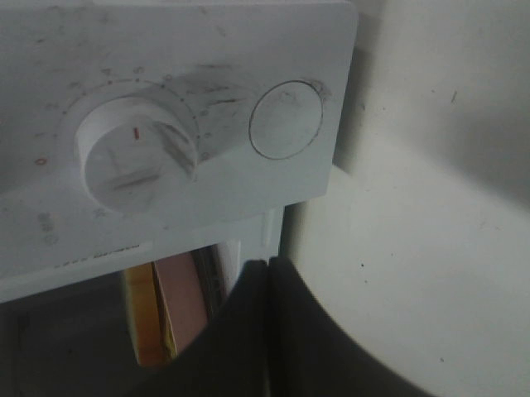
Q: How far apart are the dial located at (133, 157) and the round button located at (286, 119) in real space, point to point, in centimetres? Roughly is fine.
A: The segment joining the dial located at (133, 157) and the round button located at (286, 119) has a length of 7 centimetres.
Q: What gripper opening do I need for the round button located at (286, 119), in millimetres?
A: The real-world width of the round button located at (286, 119) is close to 33 millimetres.
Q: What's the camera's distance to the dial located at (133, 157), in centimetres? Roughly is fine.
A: In this image, the depth of the dial located at (133, 157) is roughly 13 centimetres.
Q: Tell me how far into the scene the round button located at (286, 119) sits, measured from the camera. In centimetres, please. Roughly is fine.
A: From the lens, the round button located at (286, 119) is about 17 centimetres away.
